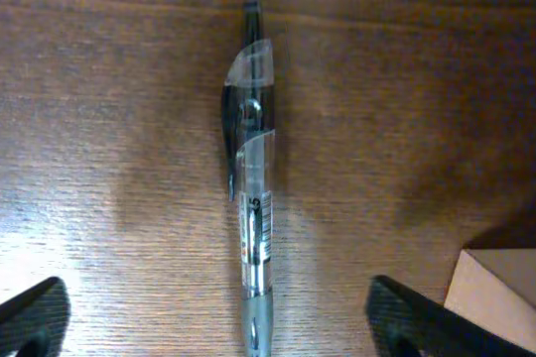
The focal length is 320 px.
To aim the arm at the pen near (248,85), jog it 0.8 cm right and 5.6 cm up.
